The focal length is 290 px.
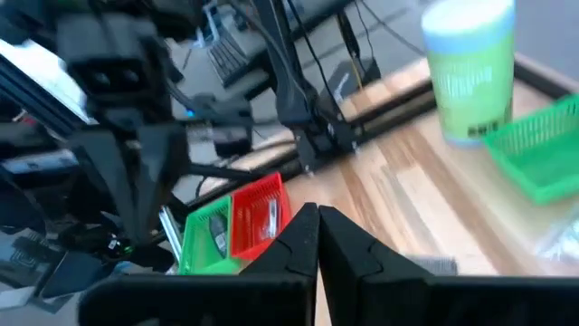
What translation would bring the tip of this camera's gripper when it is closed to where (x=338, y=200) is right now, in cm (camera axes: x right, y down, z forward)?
(8.1, 4.9, 43.8)

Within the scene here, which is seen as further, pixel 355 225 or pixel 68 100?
pixel 68 100

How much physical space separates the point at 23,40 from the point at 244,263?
1.460 ft

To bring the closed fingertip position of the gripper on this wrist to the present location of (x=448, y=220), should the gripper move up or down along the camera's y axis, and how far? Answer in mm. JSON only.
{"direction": "down", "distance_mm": 64}

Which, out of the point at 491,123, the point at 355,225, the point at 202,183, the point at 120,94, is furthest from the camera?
the point at 202,183

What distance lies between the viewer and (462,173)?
46.5 cm

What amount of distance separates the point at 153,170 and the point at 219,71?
3.015 feet

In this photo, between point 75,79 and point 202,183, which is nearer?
point 75,79

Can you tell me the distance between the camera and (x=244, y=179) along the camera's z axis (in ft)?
2.054

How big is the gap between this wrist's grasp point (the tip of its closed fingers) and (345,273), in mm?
40

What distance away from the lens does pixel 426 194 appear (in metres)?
0.472

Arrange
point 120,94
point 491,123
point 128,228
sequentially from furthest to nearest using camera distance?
point 491,123, point 120,94, point 128,228

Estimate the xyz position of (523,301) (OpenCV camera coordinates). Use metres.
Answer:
(0.028, 0.017, 0.035)

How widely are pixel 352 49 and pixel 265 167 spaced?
938 millimetres

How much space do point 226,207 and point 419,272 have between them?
583 millimetres

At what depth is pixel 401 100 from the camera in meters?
0.617

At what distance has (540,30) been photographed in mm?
587

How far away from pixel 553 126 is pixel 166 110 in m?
0.511

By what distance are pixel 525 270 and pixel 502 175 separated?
14.4cm

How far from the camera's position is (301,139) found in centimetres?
66.3

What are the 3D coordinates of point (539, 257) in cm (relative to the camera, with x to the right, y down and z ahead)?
(29.9, 11.1, 34.8)

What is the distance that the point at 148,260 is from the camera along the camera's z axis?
66.06 inches

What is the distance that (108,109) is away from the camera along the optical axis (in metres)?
0.213

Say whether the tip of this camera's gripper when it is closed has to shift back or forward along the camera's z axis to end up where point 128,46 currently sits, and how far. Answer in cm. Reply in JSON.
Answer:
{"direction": "forward", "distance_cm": 7.7}

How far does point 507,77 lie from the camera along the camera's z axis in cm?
40.4

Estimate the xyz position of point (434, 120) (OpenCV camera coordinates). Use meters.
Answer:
(0.278, -0.083, 0.561)

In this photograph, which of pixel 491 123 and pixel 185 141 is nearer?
pixel 185 141
